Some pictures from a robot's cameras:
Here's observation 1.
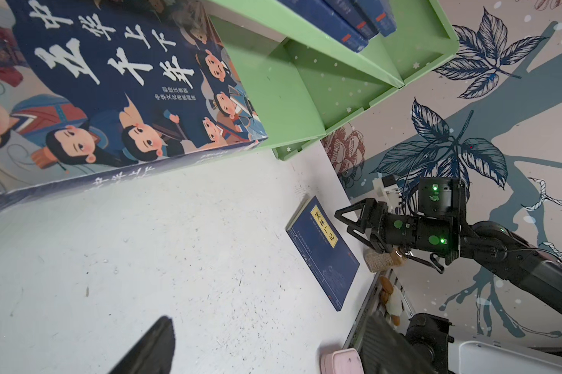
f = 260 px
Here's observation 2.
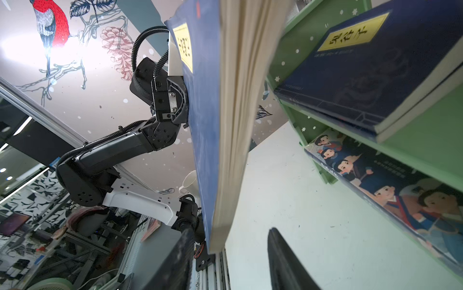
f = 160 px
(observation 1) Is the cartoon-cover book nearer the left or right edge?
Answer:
left
